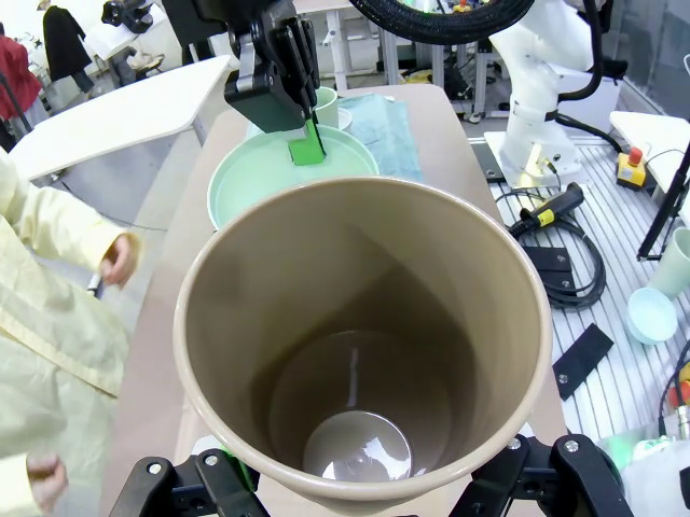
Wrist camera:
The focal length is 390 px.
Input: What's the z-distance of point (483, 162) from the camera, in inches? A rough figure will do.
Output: 36
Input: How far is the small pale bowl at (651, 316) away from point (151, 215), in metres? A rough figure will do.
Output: 2.35
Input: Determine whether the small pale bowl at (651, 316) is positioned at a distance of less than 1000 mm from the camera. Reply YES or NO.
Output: YES
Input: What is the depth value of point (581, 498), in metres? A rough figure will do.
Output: 0.07
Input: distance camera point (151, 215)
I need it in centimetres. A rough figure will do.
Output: 212
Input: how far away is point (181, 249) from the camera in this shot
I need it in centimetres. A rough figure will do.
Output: 65
